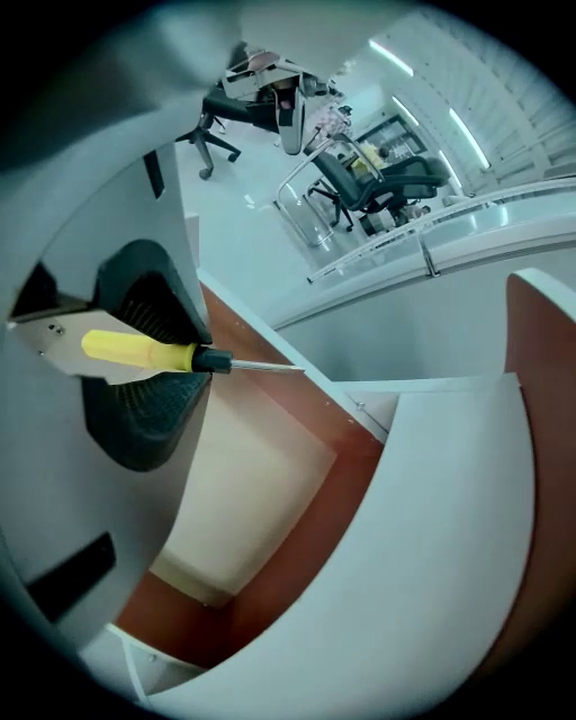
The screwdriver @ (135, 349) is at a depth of 0.101 meters.
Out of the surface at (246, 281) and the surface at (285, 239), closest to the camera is the surface at (246, 281).
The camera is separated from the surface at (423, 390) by 0.102 meters.
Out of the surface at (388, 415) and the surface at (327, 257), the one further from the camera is the surface at (327, 257).
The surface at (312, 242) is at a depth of 1.152 meters.
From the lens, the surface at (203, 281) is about 0.147 meters away.
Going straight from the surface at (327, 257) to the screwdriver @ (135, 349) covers 1.480 meters.
